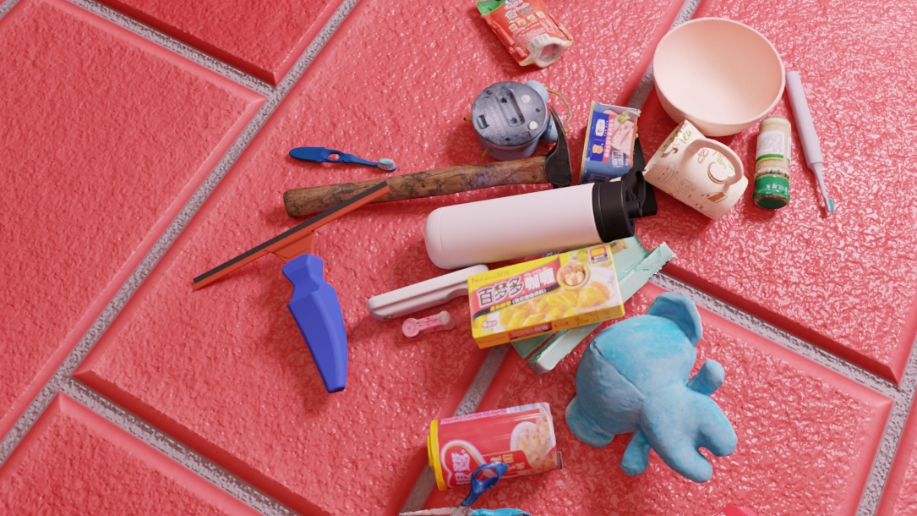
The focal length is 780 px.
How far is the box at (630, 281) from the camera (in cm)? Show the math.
Edges: (532, 369), (665, 242)
True span across the view ≈ 19.4 cm
Span in the image = √((665 − 532)² + (369 − 242)²) = 184 px
Distance = focal length × true span / span in the image = 780 × 19.4 / 184 = 82.2 cm
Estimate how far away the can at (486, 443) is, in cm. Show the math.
Edges: (428, 457), (555, 434)
True span across the view ≈ 12.6 cm
Span in the image = √((555 − 428)² + (457 − 434)²) = 129 px
Distance = focal length × true span / span in the image = 780 × 12.6 / 129 = 76.2 cm
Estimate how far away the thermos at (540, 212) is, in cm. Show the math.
Edges: (424, 243), (655, 197)
True span across the view ≈ 25.4 cm
Span in the image = √((655 − 424)² + (243 − 197)²) = 236 px
Distance = focal length × true span / span in the image = 780 × 25.4 / 236 = 83.9 cm
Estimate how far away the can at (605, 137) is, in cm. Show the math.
Edges: (615, 105), (604, 181)
True span across the view ≈ 8.8 cm
Span in the image = √((615 − 604)² + (181 − 105)²) = 77 px
Distance = focal length × true span / span in the image = 780 × 8.8 / 77 = 89.1 cm
